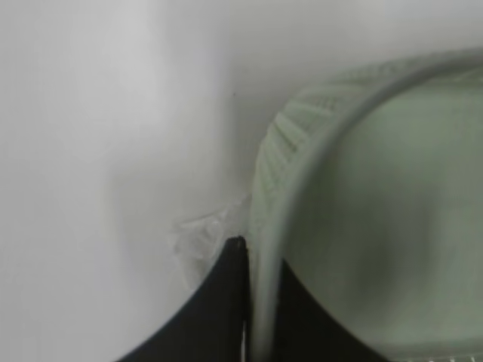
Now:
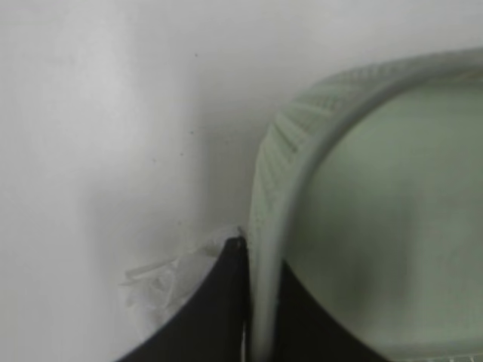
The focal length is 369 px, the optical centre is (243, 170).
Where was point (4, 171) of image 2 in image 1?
[55, 114]
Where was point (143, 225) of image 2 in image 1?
[191, 174]
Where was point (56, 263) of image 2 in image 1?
[106, 209]
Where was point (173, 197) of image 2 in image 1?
[221, 147]
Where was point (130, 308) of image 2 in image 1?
[176, 257]
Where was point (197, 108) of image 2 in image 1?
[249, 51]
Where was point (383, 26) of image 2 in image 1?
out of view
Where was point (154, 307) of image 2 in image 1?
[200, 257]
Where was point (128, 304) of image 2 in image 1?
[175, 253]
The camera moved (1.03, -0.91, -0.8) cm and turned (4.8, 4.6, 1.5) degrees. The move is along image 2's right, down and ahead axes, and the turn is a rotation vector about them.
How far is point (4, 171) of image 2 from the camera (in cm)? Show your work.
In image 1: (55, 114)
Lens distortion: small
With the camera's turn undone = (55, 114) rotated by (-4.8, -4.6, -1.5) degrees = (17, 149)
Parallax in y = 149 − 171 = -22 px
Pixels from centre = 149 − 170 = -21 px
Depth = (focal length × move down − pixels from centre × move ahead) / parallax = (369 × (-0.91) − (-21) × (-0.8)) / (-22) = (-335.79 − 16.8) / (-22) = -352.59 / (-22) = 16.0 cm
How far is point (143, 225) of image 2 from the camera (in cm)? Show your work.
In image 1: (191, 174)
Lens distortion: small
With the camera's turn undone = (191, 174) rotated by (-4.8, -4.6, -1.5) degrees = (161, 207)
Parallax in x = 161 − 143 = 18 px
Pixels from centre = 161 − 243 = -82 px
Depth = (focal length × move right − pixels from centre × move ahead) / parallax = (369 × 1.03 − (-82) × (-0.8)) / 18 = (380.07 − 65.6) / 18 = 314.47 / 18 = 17.5 cm
